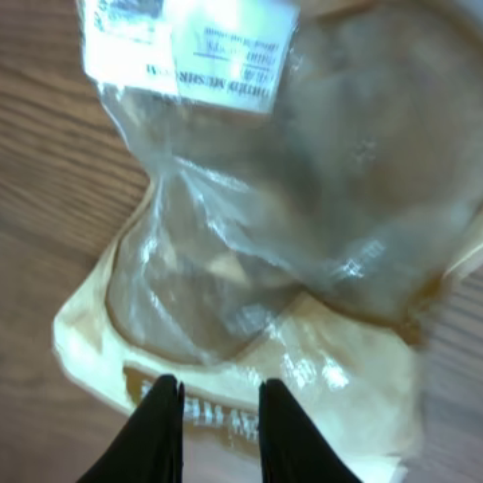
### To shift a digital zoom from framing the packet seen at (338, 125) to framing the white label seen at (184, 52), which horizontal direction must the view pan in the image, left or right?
left

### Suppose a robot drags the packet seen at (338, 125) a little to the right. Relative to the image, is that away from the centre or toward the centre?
away from the centre

